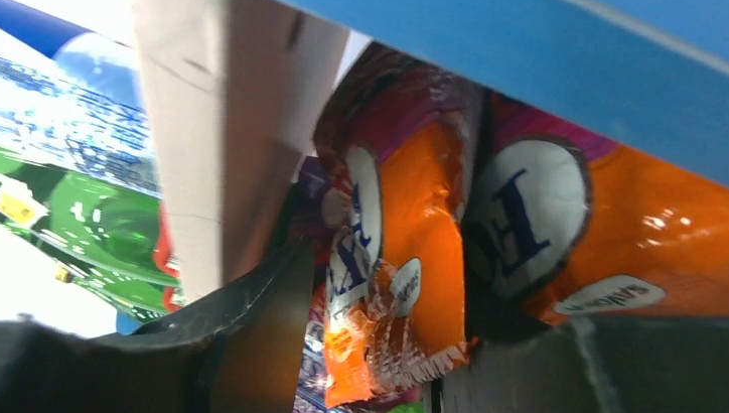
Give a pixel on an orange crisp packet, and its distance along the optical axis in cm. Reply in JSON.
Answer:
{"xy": [398, 257], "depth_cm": 9.0}

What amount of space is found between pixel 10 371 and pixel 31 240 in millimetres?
331

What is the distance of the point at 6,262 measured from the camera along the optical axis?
0.483 meters

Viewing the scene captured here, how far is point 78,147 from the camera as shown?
150 mm

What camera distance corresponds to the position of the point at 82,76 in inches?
5.74

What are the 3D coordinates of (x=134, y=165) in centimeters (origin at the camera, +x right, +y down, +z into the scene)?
(-8.1, -1.4, 15.3)

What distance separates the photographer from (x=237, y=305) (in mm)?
87

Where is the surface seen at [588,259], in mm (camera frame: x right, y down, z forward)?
(41, 10, 78)

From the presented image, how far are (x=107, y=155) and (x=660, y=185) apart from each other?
161mm

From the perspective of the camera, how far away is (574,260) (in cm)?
8.0

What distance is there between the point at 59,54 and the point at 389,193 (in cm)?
12.8

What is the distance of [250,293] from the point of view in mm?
94

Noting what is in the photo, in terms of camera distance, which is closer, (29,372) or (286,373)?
(29,372)

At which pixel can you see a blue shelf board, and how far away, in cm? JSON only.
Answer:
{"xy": [559, 45], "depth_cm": 3.9}

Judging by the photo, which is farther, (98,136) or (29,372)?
(98,136)

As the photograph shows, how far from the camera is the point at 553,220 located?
3.34 inches

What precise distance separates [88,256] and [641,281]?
0.253 meters

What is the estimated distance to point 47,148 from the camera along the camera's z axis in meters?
0.154
